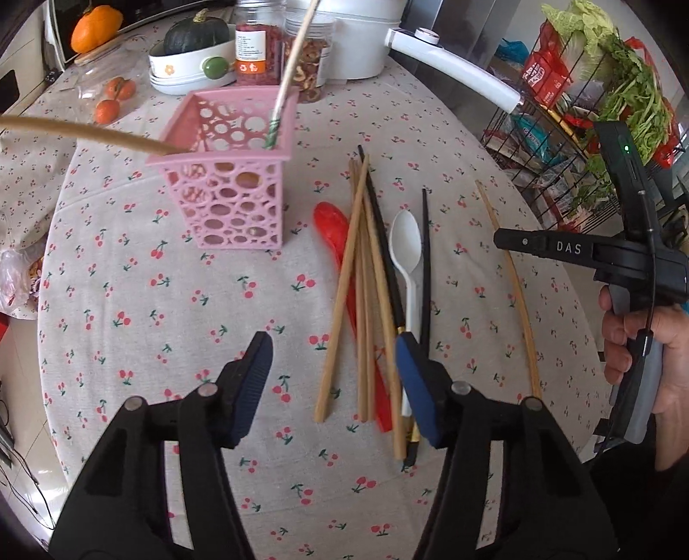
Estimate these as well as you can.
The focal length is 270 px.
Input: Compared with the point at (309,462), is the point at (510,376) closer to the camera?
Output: No
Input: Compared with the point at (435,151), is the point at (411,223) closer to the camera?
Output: Yes
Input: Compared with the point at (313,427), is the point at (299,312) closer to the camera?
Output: No
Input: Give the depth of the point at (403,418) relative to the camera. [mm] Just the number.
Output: 157
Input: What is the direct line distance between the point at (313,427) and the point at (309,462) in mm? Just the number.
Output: 25
